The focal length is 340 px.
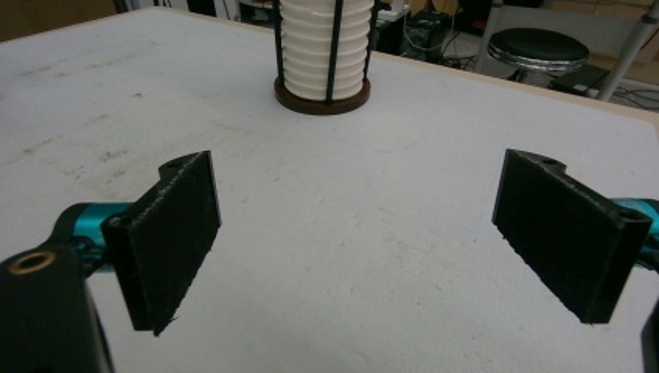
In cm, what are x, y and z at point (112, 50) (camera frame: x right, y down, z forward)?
(-30.8, -19.3, 47.7)

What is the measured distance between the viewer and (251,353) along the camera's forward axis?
166 mm

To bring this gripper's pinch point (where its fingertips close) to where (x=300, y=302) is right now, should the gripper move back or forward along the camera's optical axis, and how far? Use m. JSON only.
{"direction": "forward", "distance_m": 0.074}

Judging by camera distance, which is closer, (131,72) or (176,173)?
(176,173)

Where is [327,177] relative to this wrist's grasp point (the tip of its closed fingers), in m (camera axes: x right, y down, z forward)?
(-0.010, -0.013, 0.155)

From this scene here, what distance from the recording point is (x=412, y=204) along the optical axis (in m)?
0.247

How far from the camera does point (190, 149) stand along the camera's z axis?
0.966ft

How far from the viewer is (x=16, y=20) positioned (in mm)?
1449

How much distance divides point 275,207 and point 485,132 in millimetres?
215

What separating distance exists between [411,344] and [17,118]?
41.2cm

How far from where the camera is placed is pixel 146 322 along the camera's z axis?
2.71 inches

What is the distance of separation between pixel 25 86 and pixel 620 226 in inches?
20.95

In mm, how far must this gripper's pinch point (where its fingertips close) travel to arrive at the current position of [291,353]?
97

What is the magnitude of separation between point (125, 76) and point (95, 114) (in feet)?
0.299

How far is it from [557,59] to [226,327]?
1303 millimetres

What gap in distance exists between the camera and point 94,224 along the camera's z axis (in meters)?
0.074

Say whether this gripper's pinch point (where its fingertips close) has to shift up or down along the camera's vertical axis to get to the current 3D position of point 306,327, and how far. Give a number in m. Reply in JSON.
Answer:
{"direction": "down", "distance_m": 0.067}

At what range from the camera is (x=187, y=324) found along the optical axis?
6.94 inches

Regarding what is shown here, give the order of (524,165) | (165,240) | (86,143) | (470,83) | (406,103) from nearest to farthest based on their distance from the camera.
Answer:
(165,240)
(524,165)
(86,143)
(406,103)
(470,83)

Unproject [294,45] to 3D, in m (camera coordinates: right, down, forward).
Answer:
(-0.033, -0.134, 0.322)

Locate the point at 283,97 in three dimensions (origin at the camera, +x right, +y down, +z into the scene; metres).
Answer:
(-0.047, -0.093, 0.352)

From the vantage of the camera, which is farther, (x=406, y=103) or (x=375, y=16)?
(x=406, y=103)

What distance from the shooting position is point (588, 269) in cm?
7.3

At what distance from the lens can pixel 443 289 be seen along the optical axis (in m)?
0.194

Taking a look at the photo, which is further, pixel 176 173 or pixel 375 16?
pixel 375 16

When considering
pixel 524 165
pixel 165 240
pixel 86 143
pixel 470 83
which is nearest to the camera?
pixel 165 240

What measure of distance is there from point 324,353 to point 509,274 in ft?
0.394
